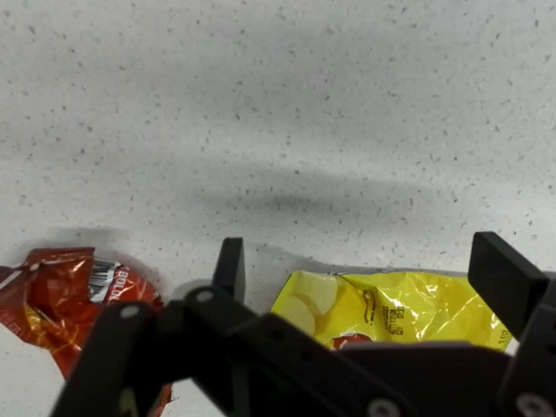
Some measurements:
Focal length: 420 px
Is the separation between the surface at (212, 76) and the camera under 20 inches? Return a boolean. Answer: True
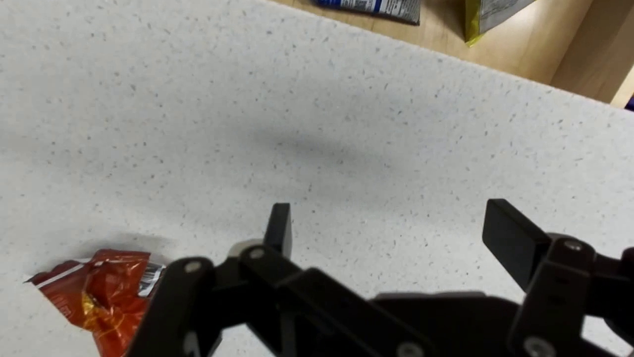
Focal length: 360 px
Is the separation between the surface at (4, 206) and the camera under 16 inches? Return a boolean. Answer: True
